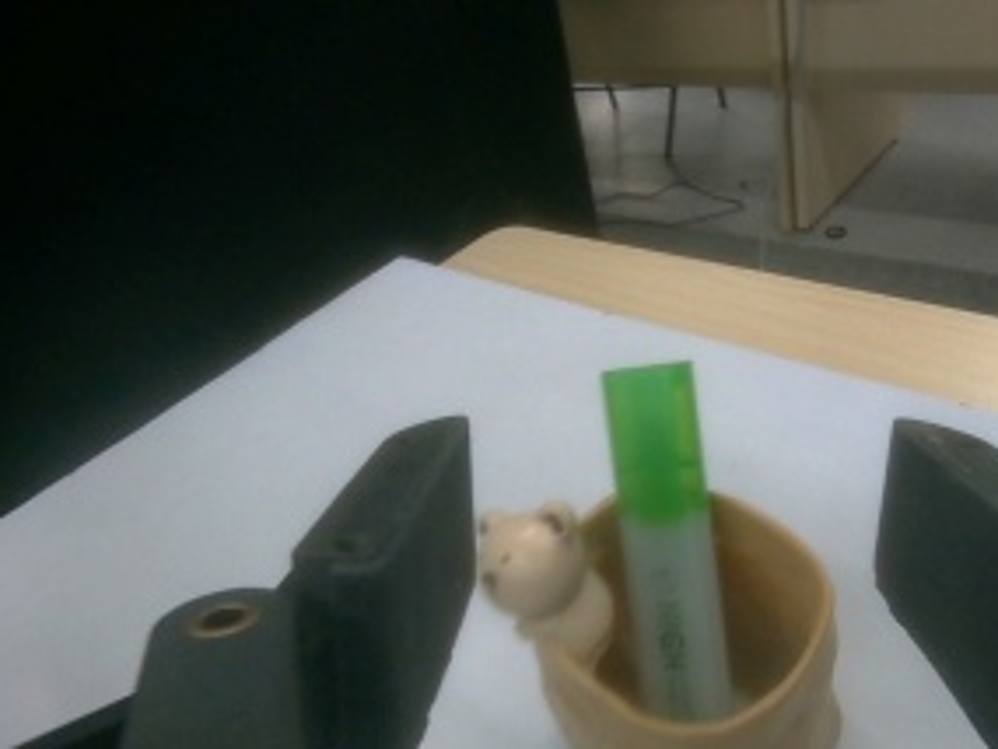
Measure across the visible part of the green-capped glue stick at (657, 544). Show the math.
Real span ≈ 2.4 cm
Edges: (623, 549), (713, 538)
Apparent span = √((713 − 623)² + (549 − 538)²) = 91 px
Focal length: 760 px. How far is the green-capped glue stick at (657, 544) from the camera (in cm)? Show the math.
Depth = focal length × real span / apparent span = 760 × 2.4 / 91 = 20.0 cm
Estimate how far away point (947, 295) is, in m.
1.532
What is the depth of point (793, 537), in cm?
19.3
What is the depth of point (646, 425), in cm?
19.7
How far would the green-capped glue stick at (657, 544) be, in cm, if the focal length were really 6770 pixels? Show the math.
Depth = focal length × real span / apparent span = 6770 × 2.4 / 91 = 178.5 cm
